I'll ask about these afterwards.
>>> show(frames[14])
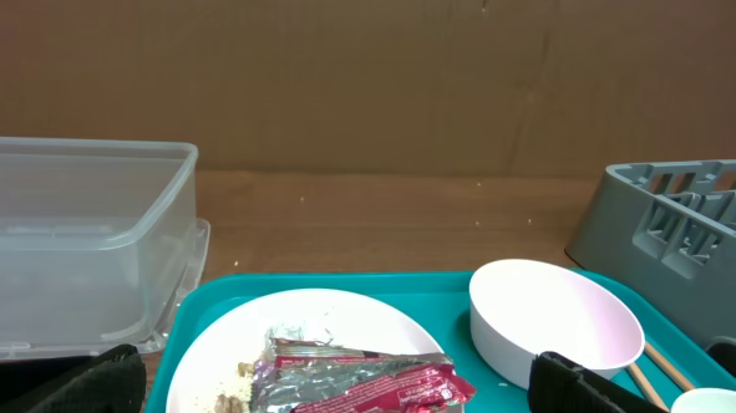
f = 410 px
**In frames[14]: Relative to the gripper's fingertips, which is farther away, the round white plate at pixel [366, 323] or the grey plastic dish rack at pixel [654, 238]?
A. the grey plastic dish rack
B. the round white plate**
A

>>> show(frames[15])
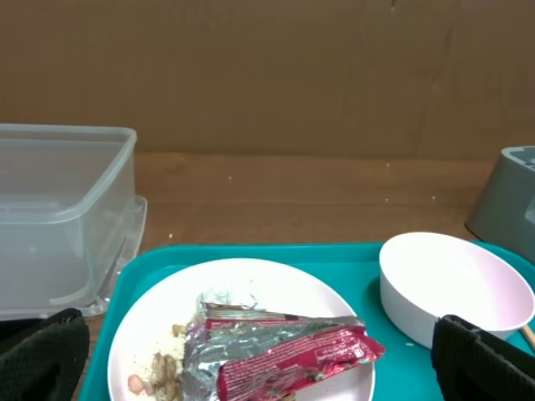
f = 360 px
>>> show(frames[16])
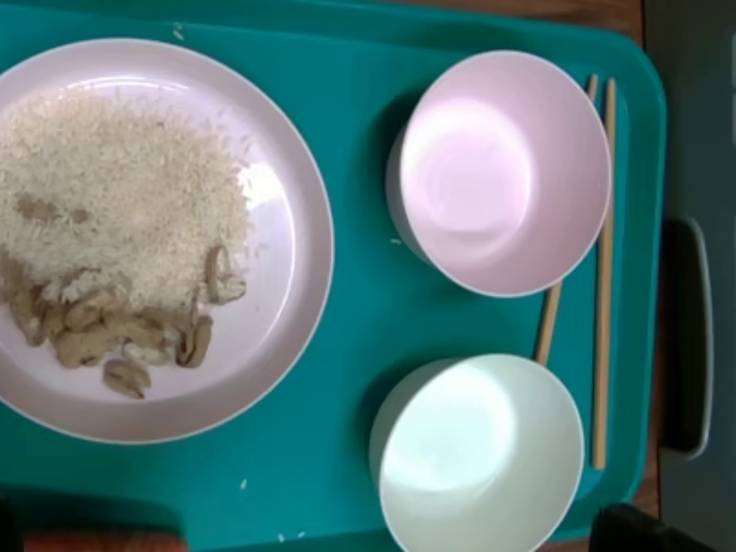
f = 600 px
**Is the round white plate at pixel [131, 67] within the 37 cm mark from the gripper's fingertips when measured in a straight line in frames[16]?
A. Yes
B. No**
A

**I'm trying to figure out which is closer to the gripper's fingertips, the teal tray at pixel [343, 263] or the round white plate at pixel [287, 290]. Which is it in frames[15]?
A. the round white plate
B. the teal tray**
A

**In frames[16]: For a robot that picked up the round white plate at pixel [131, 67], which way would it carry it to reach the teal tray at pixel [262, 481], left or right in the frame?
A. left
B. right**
B

